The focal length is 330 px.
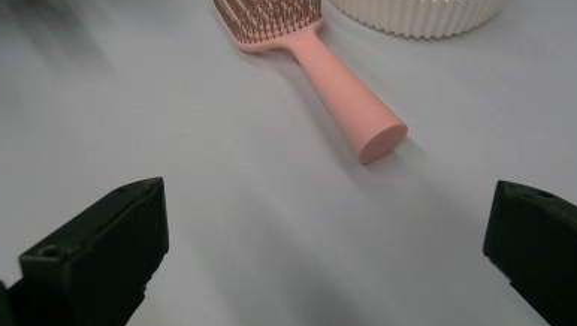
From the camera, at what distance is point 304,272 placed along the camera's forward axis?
154 millimetres

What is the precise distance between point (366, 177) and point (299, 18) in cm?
13.2

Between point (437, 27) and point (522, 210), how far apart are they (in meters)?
0.185

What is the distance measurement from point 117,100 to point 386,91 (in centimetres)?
18.6

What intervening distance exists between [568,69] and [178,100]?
0.258m

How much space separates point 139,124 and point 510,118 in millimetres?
232

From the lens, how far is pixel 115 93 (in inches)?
9.27

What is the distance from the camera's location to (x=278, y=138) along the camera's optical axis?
0.199 m

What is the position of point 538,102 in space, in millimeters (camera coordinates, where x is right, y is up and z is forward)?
(153, 37, 195)

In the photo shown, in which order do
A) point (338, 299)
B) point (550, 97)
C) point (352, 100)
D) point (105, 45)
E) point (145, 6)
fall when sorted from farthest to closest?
point (145, 6)
point (105, 45)
point (550, 97)
point (352, 100)
point (338, 299)

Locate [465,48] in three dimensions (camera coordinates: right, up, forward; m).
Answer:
(0.125, 0.081, 0.226)

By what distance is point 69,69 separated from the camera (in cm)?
25.5

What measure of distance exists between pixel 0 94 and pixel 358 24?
0.277 meters

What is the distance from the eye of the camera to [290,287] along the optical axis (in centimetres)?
15.1

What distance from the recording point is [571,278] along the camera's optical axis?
0.067 m

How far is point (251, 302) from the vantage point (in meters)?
0.149

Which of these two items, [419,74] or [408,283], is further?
[419,74]

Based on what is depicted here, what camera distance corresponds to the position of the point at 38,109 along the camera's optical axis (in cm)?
23.3

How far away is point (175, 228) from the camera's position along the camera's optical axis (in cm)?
17.3

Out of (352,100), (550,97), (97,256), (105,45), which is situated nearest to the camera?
(97,256)

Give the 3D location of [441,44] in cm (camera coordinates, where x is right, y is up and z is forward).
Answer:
(11.0, 8.5, 23.0)

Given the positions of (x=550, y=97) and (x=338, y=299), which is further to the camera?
(x=550, y=97)

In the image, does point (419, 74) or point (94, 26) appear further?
point (94, 26)
